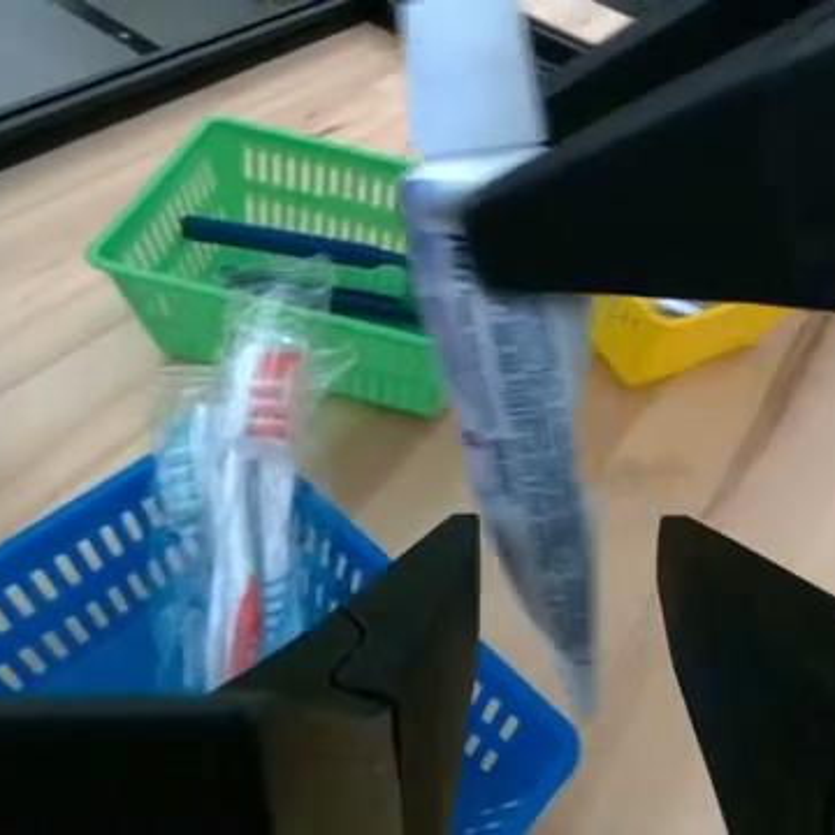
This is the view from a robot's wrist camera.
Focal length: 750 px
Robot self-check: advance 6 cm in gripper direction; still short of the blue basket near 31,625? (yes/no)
yes

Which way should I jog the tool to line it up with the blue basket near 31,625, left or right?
Left.

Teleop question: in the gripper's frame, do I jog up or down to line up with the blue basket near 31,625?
Down.

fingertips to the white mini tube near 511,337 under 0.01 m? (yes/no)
no

